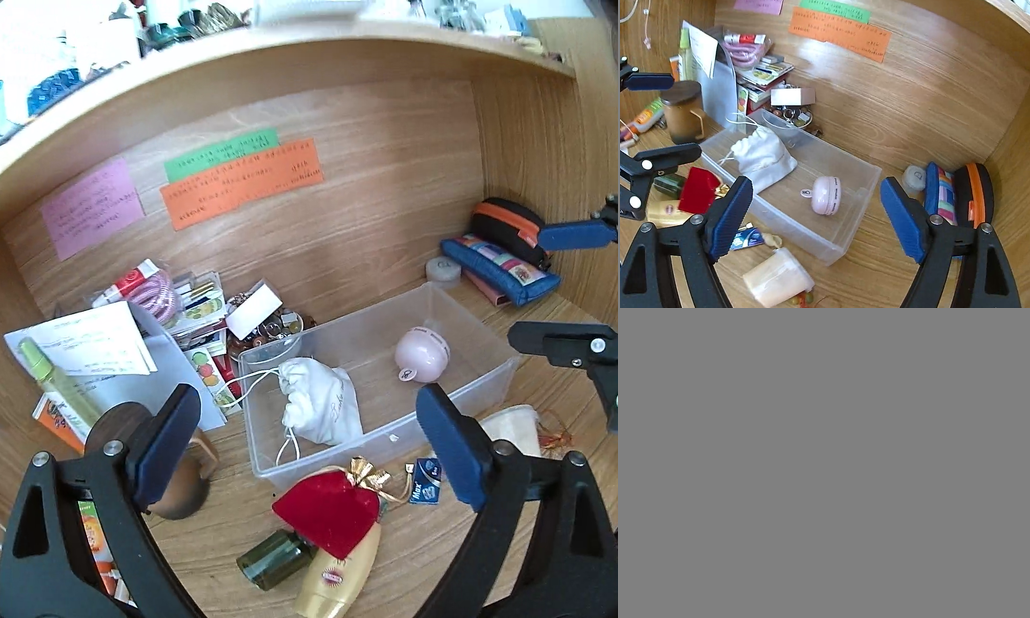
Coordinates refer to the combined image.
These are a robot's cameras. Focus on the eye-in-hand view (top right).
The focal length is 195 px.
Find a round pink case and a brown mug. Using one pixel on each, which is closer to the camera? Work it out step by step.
Round pink case: pixel (826, 194), depth ≈ 26.1 cm
Brown mug: pixel (682, 115), depth ≈ 29.1 cm
Depths: 26.1 < 29.1
Closer: round pink case
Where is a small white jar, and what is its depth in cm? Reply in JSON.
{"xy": [914, 177], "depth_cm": 37.2}
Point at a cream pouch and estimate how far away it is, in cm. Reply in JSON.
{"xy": [777, 275], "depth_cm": 16.1}
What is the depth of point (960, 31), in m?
0.237
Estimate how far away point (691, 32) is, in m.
0.306
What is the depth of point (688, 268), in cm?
4.2
